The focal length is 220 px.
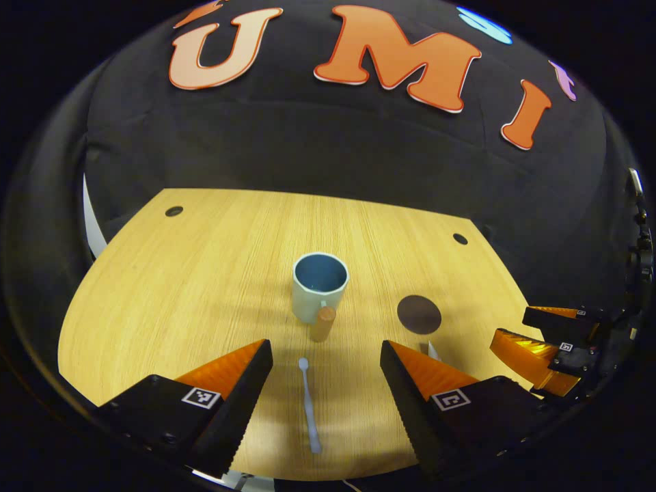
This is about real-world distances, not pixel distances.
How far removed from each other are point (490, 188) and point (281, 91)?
679mm

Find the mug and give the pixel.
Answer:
(319,285)

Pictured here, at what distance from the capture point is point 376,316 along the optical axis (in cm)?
34.5

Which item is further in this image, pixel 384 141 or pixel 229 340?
pixel 384 141

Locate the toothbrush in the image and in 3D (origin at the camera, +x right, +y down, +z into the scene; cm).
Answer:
(309, 403), at (-2.4, 23.2, 21.4)

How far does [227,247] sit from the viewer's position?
42.1 centimetres

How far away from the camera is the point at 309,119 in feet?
1.413

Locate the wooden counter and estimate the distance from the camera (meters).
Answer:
[178, 273], 0.343 meters

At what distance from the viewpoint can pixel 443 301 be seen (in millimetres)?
385

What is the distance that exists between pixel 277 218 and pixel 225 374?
1.524ft

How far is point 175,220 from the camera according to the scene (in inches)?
17.94

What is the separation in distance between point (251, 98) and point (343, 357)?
613 mm

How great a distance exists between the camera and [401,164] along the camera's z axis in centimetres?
52.3

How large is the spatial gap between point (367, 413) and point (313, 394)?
8.2 cm

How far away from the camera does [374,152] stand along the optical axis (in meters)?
0.504

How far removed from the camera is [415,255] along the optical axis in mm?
489

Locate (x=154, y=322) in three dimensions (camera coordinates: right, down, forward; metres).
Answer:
(-0.282, 0.140, 0.251)

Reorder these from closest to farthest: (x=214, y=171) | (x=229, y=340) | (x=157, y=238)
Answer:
(x=229, y=340) < (x=157, y=238) < (x=214, y=171)

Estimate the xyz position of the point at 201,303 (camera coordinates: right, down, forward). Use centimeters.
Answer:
(-20.9, 10.6, 30.8)
